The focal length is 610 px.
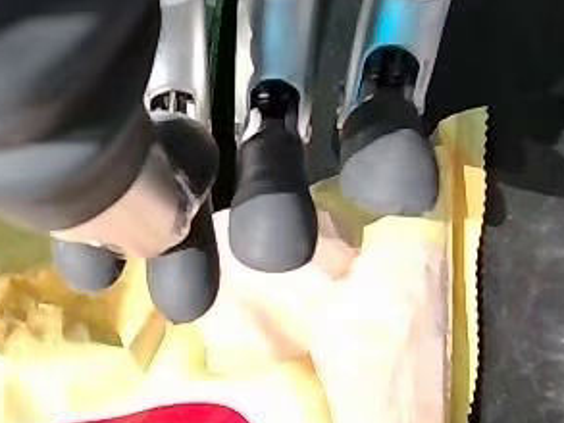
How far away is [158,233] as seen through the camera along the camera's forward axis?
0.090m

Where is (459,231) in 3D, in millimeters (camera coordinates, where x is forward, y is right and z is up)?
(158, 42, -5)

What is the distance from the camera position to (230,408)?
0.133 m

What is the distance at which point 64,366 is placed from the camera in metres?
0.133

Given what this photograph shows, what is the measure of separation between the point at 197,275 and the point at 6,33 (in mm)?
69

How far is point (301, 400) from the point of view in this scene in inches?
5.35

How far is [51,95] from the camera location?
0.166ft

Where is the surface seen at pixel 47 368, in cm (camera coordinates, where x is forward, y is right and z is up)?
(13.2, -5.4, -3.6)

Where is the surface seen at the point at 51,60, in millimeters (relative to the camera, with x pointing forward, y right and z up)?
(49, -19, 13)

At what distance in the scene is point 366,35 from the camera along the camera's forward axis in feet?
0.396

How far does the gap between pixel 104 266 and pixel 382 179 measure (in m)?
0.051

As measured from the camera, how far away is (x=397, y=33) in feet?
0.385

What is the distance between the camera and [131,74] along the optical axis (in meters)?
0.060

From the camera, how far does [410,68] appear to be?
0.120 meters
